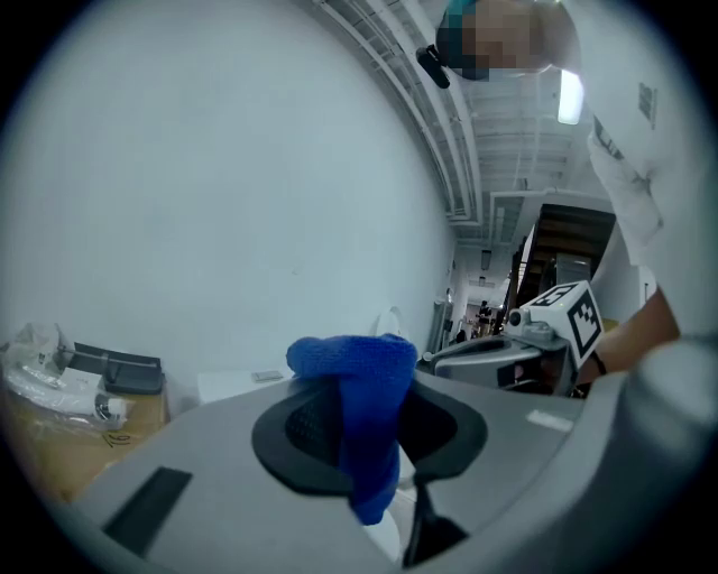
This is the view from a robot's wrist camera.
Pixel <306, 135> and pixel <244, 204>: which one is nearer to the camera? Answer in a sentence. Pixel <244, 204> sits closer.
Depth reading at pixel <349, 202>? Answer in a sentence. The camera is 798 mm from pixel <349, 202>.
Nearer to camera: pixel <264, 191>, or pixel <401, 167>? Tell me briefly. Should be pixel <264, 191>.
